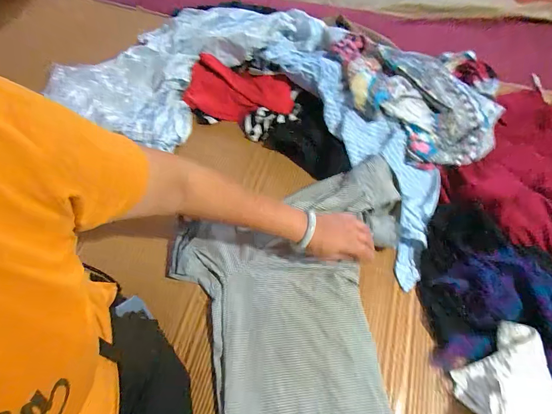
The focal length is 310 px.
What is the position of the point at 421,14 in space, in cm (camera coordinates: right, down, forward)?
(49.7, -65.8, 107.2)

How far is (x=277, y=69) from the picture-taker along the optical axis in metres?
0.769

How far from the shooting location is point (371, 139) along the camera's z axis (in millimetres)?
695

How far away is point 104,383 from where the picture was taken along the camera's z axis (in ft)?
1.171

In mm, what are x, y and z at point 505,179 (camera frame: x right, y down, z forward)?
(464, -56, 634)

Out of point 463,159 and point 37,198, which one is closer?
point 37,198

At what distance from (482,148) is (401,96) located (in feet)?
0.702

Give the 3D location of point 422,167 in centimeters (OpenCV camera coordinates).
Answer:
(32.0, -8.7, 68.8)

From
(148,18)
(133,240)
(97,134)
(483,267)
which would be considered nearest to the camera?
(97,134)

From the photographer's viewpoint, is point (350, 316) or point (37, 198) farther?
point (350, 316)

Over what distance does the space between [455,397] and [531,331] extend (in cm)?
15.8

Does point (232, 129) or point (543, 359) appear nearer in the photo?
point (543, 359)

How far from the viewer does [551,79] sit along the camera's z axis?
0.918 metres

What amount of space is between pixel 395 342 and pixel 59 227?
1.803ft

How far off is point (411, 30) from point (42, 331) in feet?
4.220

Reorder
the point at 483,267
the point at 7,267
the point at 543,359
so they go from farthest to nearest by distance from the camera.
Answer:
the point at 483,267, the point at 543,359, the point at 7,267

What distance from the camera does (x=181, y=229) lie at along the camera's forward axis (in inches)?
25.40

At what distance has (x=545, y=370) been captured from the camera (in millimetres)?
477

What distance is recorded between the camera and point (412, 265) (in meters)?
0.611

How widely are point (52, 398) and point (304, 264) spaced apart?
0.425m

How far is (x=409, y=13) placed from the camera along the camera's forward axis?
1075mm

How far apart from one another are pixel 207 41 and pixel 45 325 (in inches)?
32.45

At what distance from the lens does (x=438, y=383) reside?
523mm
